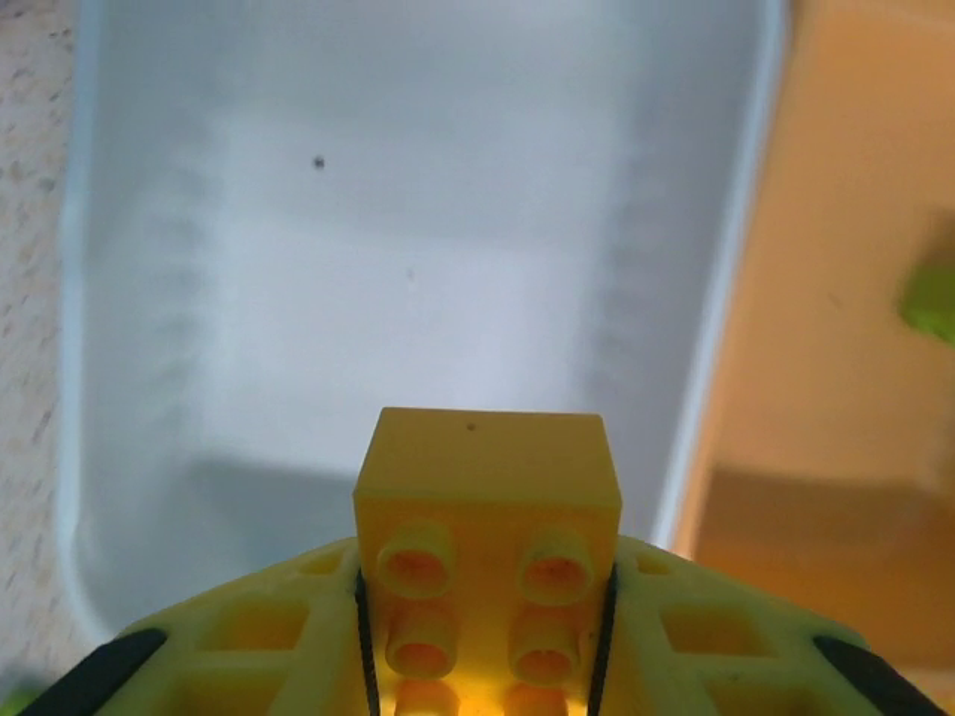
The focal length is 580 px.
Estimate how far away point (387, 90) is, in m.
0.194
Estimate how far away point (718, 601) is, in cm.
6.8
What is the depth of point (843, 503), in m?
0.247
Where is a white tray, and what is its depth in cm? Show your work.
Location: (224, 299)
Opposite edges: (63, 319), (719, 319)
Size in the image = 719 - 63 = 656 px
Actual size: about 23.6 cm
Distance = focal length * actual size / size in the image = 580 * 23.6 / 656 = 20.9 cm
